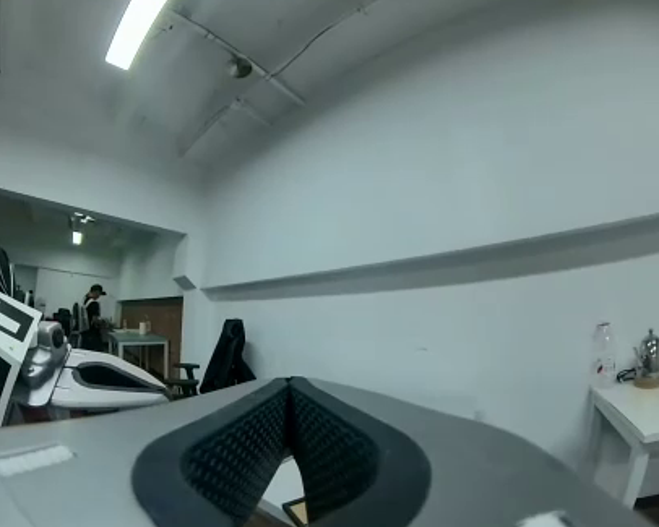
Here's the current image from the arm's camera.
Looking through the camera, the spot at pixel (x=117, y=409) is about 13 cm away.
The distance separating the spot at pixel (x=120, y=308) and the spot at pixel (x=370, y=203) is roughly 683 cm.
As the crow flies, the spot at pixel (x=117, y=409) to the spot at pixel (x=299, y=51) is 221 cm.
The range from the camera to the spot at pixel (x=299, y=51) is 150 cm.
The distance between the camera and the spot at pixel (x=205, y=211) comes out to 266 cm.
